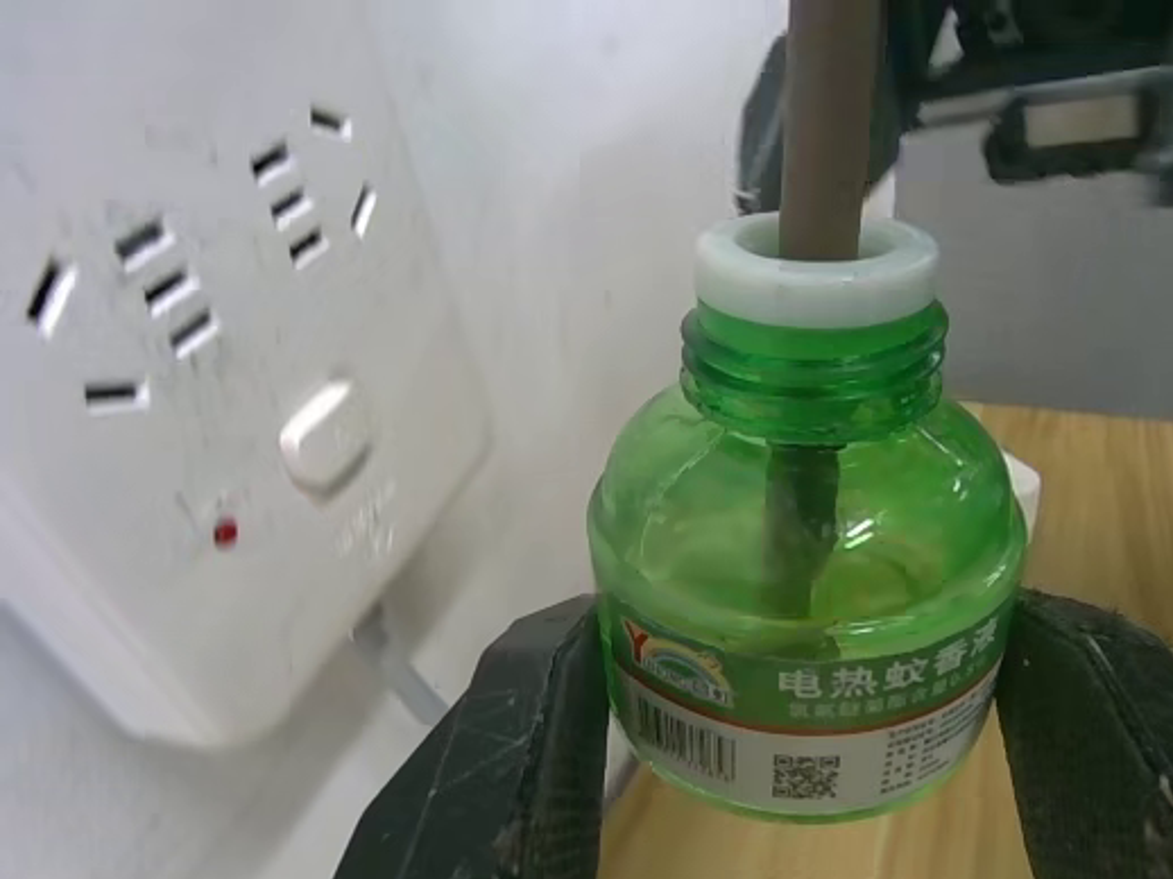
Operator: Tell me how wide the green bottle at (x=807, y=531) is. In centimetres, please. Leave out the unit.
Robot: 4.2
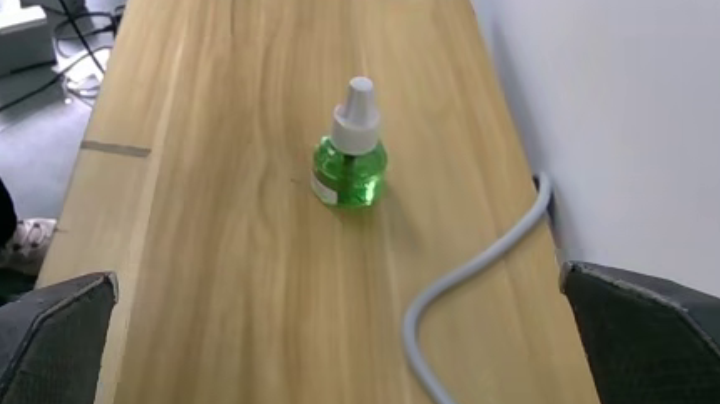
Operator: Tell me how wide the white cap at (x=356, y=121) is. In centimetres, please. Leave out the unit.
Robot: 2.5
